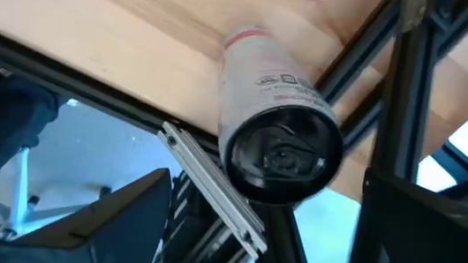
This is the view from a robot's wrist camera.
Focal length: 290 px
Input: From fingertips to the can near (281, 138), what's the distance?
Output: 23 millimeters
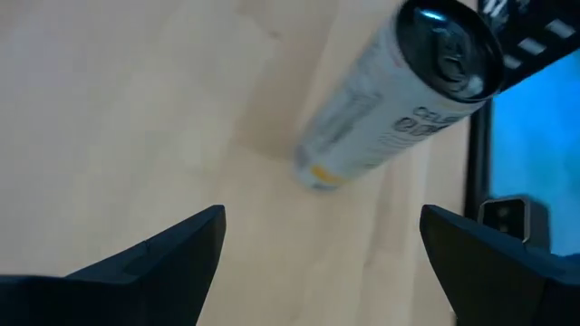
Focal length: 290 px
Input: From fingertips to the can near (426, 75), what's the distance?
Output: 68 millimeters
